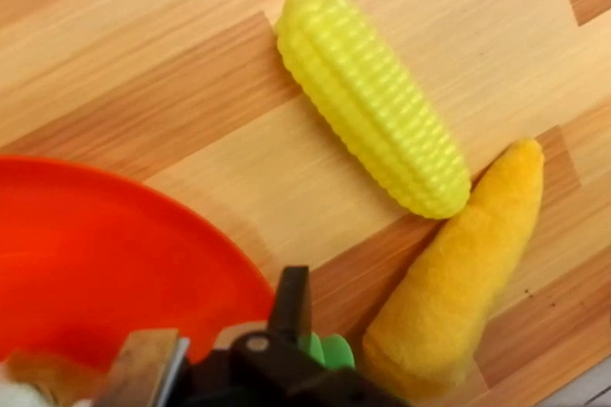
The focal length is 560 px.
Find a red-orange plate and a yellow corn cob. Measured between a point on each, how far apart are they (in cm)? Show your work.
Red-orange plate: pixel (43, 256), depth ≈ 19.2 cm
Yellow corn cob: pixel (350, 74), depth ≈ 17.5 cm
Gap across the image ≈ 12.0 cm
Depth gap = 19.2 − 17.5 = 1.7 cm
Distance = √(gap across the image² + depth gap²) = √(12.0² + 1.7²) = 12.1 cm
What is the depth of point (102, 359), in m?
0.200
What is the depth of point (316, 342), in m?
0.203
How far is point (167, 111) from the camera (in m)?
0.193
